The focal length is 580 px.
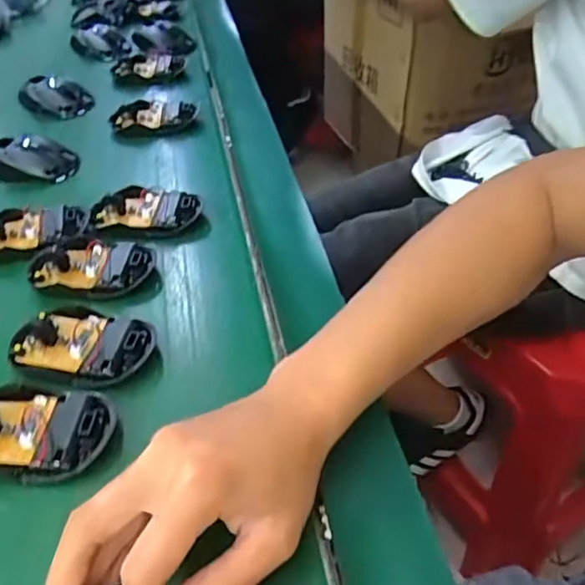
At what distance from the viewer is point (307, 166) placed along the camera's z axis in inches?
70.30

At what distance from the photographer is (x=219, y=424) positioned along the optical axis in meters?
0.28

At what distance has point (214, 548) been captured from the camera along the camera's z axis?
26.6cm

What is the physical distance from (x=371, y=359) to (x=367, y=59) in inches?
36.18

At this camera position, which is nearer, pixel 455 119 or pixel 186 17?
pixel 186 17

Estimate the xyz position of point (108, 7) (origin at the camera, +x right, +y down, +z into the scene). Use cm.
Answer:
(-28.0, -43.3, 88.7)

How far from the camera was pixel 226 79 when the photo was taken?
0.72 m

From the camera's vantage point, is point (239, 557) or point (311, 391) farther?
point (311, 391)

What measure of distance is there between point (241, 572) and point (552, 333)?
1.881 ft

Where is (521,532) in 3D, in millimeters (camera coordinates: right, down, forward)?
(366, 383, 930)

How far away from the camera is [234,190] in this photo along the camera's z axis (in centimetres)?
53.8

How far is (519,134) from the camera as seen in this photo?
76.3cm

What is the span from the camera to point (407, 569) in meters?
0.28

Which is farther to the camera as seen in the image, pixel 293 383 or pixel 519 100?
pixel 519 100

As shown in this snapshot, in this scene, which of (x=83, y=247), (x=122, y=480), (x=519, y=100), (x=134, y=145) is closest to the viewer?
(x=122, y=480)

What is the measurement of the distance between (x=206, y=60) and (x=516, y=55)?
576 mm

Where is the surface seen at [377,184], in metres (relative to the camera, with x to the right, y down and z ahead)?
(0.130, -0.165, 0.891)

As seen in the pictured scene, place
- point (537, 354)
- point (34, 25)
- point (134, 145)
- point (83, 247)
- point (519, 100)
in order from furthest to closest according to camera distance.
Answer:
point (519, 100) → point (34, 25) → point (537, 354) → point (134, 145) → point (83, 247)

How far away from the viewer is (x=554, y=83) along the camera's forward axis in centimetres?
63.1

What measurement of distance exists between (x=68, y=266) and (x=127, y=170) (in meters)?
0.18

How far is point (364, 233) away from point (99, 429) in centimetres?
42.5

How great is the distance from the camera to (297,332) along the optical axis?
425 mm

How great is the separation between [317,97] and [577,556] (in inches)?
57.37
